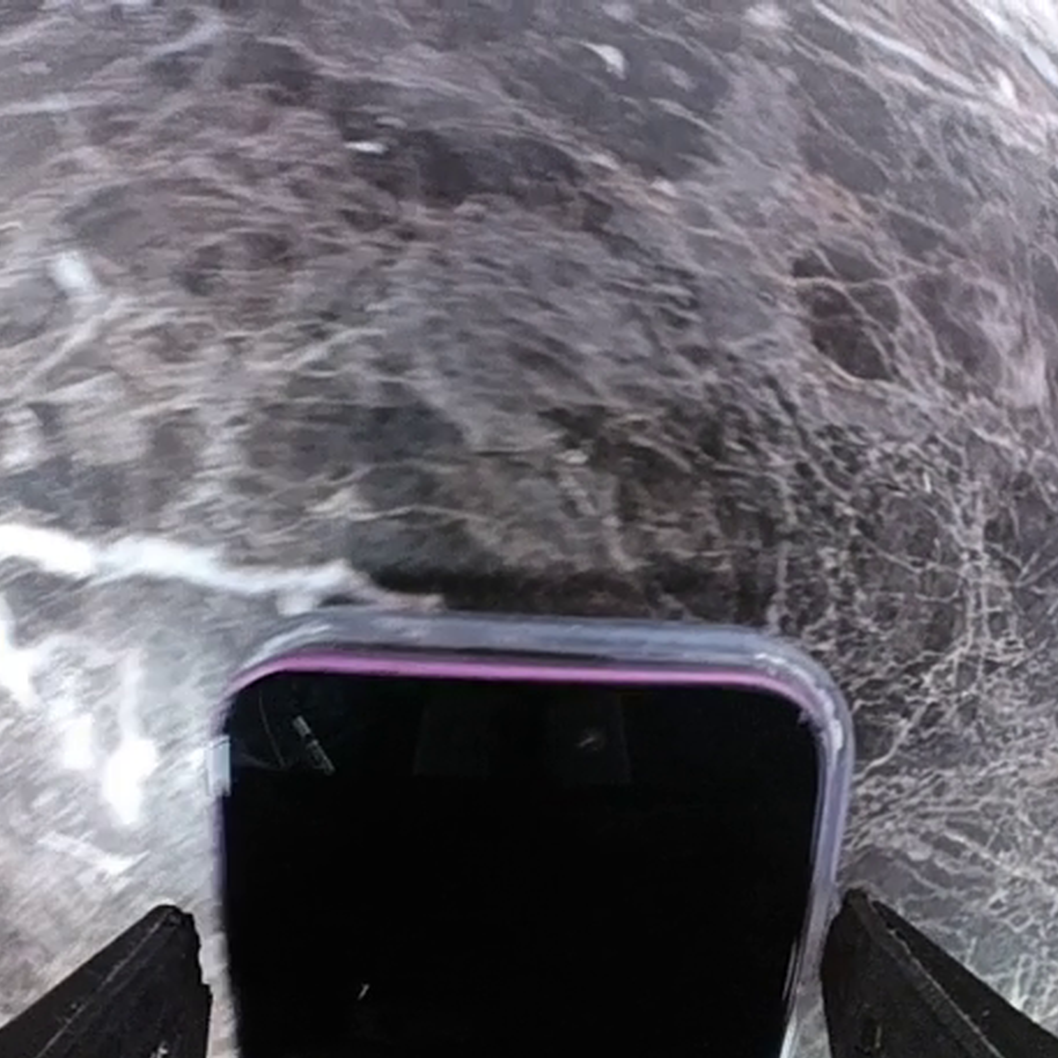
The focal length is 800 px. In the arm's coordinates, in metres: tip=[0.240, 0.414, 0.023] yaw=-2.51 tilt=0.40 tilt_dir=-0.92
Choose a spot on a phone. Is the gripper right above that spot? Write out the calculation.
Phone: pixel (529, 855)
Spot straight below the gripper: (518, 960)
Offset right in the image ≈ 0.001 m
Offset up in the image ≈ 0.017 m
Image right, in the arm's axes = (cos(yaw), sin(yaw)) = (cos(-2.51), sin(-2.51)) = (-0.807, -0.590)
Image up, in the arm's axes = (-sin(yaw), cos(yaw)) = (0.590, -0.807)
Move = offset right * image right + offset up * image up = 0.001 * (-0.807, -0.590) + 0.017 * (0.590, -0.807) = (0.009, -0.014) m
Goal = tip + move = (0.240, 0.414) + (0.009, -0.014) = (0.249, 0.400) m
Length of the move = sqrt(0.009^2 + (-0.014)^2) = 0.017 m
Lined up (within 0.02 m)? 0.017 < 0.02, so yes
